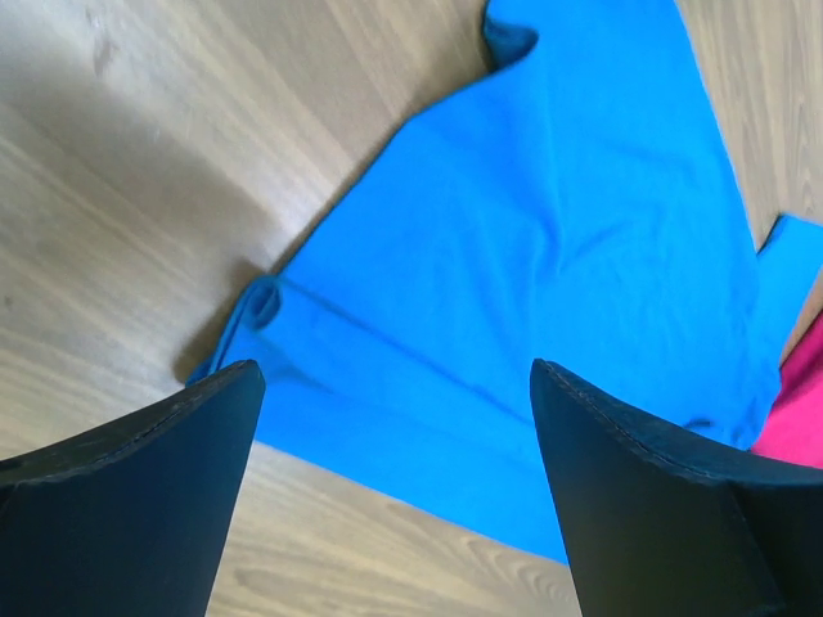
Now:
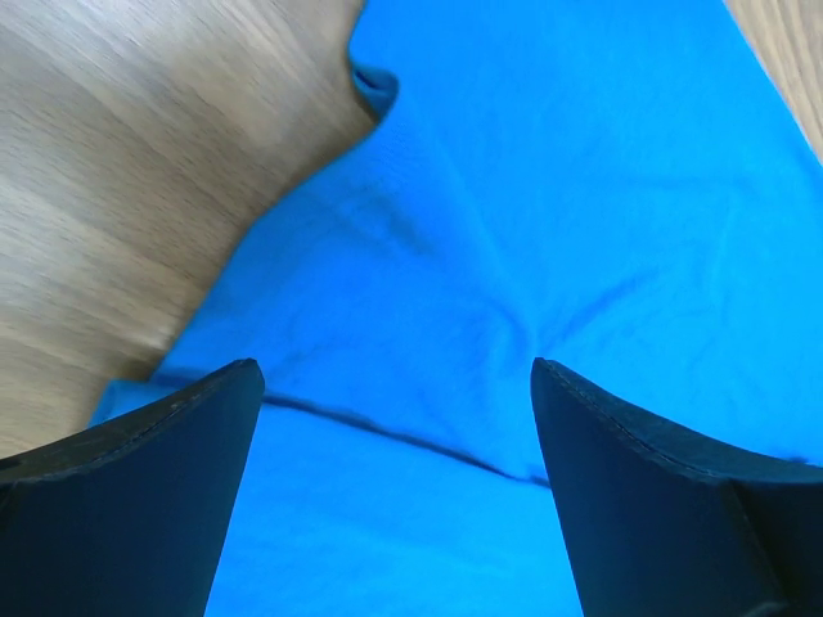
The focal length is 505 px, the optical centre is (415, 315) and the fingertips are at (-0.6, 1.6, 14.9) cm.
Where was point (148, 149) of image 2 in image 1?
[352, 56]
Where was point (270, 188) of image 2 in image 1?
[416, 102]
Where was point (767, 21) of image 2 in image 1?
[708, 53]
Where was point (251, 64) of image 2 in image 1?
[423, 9]
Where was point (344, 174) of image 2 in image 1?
[473, 99]
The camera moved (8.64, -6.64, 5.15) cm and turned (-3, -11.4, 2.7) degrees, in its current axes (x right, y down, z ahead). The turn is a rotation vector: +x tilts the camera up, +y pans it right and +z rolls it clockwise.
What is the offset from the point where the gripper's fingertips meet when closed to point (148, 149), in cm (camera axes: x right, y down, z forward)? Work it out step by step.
Match in image 1: (352, 56)
Lens distortion: small
Corrected for the turn = (352, 56) rotated by (3, 11.4, -2.7) degrees = (439, 25)
Shift in x = 439 - 148 = 291 px
Pixels from centre = 439 - 415 = 24 px
Depth = (focal length * move right - pixels from centre * move ahead) / shift = (505 * 8.64 - 24 * 5.15) / 291 = (4363.2 - 123.6) / 291 = 4239.6 / 291 = 14.6 cm
Right of the camera = (x - centre x) * depth / focal length = (148 - 415) * 14.6 / 505 = -7.7 cm
Down from the camera = (y - centre y) * depth / focal length = (149 - 315) * 14.6 / 505 = -4.8 cm
Offset = (right, down, depth) - fingertips = (-7.7, -4.8, 14.6) - (-0.6, 1.6, 14.9) = (-7.1, -6.4, -0.3) cm
Would closing now pinch that exact spot? no
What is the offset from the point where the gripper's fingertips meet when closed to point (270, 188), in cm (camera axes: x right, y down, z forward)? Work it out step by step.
Match in image 1: (416, 102)
Lens distortion: small
Corrected for the turn = (416, 102) rotated by (3, 11.4, -2.7) degrees = (508, 63)
Shift in x = 508 - 270 = 238 px
Pixels from centre = 508 - 415 = 93 px
Depth = (focal length * move right - pixels from centre * move ahead) / shift = (505 * 8.64 - 93 * 5.15) / 238 = (4363.2 - 478.95) / 238 = 3884.25 / 238 = 16.3 cm
Right of the camera = (x - centre x) * depth / focal length = (270 - 415) * 16.3 / 505 = -4.7 cm
Down from the camera = (y - centre y) * depth / focal length = (188 - 315) * 16.3 / 505 = -4.1 cm
Offset = (right, down, depth) - fingertips = (-4.7, -4.1, 16.3) - (-0.6, 1.6, 14.9) = (-4.1, -5.7, 1.4) cm
Would closing now pinch that exact spot? no
